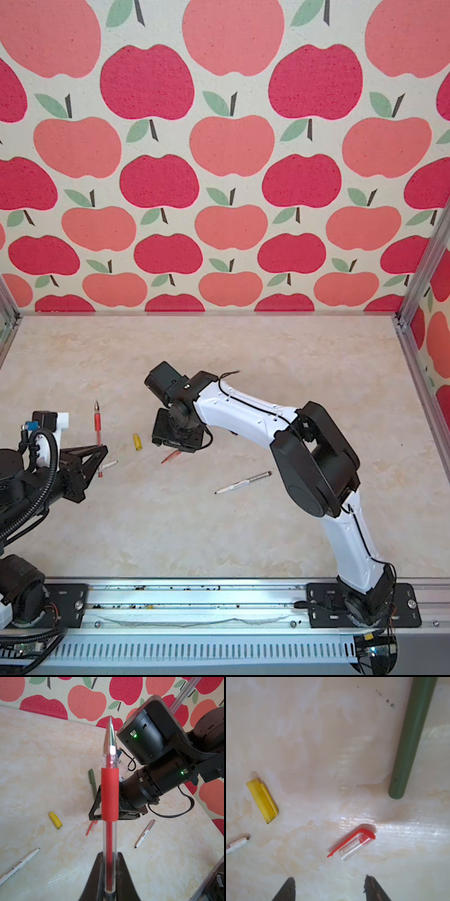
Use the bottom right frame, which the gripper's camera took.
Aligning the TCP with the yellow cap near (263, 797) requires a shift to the left.
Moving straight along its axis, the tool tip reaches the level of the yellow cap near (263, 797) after 6.8 centimeters.
